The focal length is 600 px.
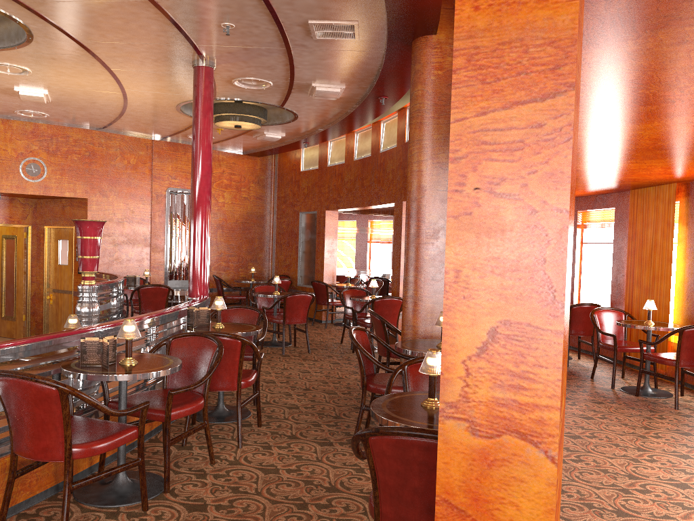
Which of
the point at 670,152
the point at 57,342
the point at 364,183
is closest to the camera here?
the point at 57,342

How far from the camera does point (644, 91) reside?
305cm

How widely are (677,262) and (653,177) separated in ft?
3.73

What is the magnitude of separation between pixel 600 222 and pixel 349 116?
150 inches

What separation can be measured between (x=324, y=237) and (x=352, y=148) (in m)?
1.77

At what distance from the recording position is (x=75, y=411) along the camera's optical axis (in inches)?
140

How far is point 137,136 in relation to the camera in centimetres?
1025

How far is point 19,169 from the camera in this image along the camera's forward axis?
9157mm

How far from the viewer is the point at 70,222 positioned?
9.93m

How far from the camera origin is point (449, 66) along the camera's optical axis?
192 inches

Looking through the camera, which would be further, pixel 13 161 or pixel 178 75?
pixel 13 161

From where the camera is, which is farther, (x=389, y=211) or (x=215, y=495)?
(x=389, y=211)

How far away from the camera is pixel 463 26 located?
1.36m

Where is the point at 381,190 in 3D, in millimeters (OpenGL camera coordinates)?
(512, 1174, -8987)

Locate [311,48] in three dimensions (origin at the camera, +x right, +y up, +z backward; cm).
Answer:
(-32, 201, -548)

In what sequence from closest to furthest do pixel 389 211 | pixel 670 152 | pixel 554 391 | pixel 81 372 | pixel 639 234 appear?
pixel 554 391
pixel 81 372
pixel 670 152
pixel 639 234
pixel 389 211

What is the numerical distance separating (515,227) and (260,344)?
7286mm

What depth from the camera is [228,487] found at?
11.4 ft

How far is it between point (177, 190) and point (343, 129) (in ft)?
11.6

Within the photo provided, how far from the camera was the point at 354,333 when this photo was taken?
4478mm

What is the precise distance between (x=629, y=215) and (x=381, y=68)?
3946 mm

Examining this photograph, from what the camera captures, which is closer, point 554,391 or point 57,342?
point 554,391

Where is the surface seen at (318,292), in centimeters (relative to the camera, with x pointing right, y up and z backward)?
(-49, -41, -1039)
